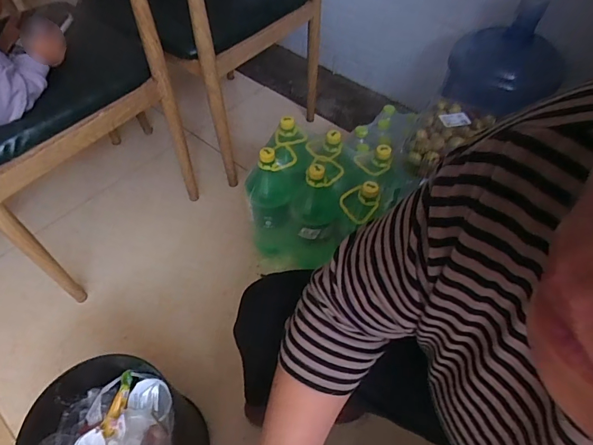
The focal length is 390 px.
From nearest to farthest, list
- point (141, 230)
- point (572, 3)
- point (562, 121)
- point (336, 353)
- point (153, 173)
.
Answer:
1. point (562, 121)
2. point (336, 353)
3. point (572, 3)
4. point (141, 230)
5. point (153, 173)

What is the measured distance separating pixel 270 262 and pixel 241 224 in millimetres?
163

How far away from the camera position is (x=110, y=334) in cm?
87.5

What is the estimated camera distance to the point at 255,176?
830 millimetres

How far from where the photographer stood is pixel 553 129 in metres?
0.200

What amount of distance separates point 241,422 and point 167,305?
12.22 inches

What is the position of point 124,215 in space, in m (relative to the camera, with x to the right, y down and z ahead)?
(-0.497, -0.019, 1.127)

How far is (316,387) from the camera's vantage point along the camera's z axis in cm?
35.6

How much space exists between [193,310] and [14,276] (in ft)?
1.547

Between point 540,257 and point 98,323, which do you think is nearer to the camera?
point 540,257

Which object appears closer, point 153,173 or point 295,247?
point 295,247

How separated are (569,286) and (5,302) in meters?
1.125

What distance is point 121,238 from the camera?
1072 millimetres

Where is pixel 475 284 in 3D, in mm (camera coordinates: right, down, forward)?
(112, 39, 245)

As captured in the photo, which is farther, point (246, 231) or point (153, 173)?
point (153, 173)

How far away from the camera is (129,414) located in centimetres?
63.3

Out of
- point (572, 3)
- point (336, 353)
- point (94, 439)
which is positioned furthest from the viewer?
point (572, 3)

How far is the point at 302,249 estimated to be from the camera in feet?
2.949

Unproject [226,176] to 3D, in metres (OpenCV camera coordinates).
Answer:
(-0.204, -0.136, 1.147)

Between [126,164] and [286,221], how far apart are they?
68.0 cm

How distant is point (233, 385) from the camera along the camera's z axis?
2.761 ft

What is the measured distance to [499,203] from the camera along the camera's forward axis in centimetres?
21.6

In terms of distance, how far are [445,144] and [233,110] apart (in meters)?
0.710
